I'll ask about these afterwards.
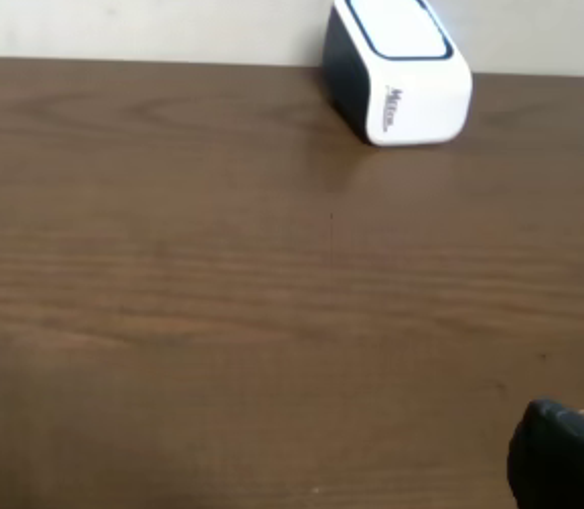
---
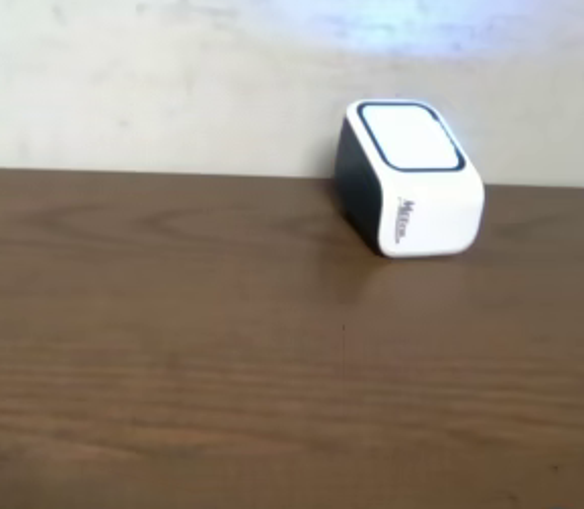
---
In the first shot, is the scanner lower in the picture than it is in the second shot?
No
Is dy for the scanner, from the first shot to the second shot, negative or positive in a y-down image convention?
Positive
